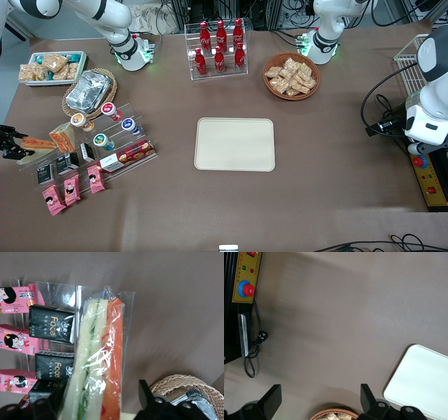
Operator: How far off is the sandwich seen at (96, 367) from whoever took this picture? Roughly is fine.
Robot: roughly 5 in
Operator: Could you tell me the side and height adjustment to line the gripper up with the sandwich seen at (96, 367)? Roughly is fine.
Robot: left 0 in, up 1 in
